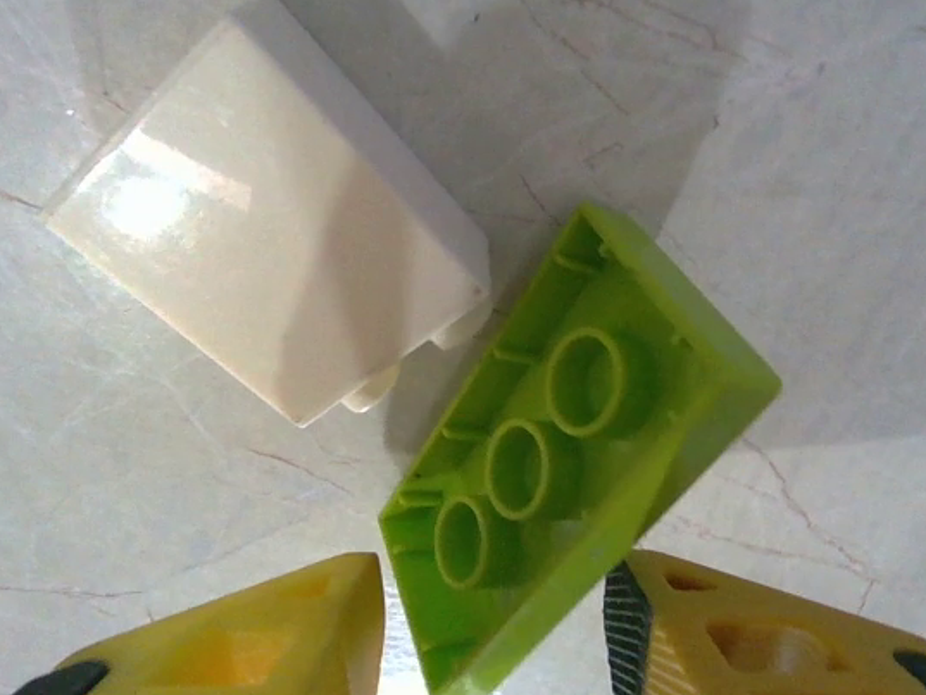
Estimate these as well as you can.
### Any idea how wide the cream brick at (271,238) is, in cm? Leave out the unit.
3.8

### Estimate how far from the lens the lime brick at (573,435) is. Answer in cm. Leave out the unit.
6.8

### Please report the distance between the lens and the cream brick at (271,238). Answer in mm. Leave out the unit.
73

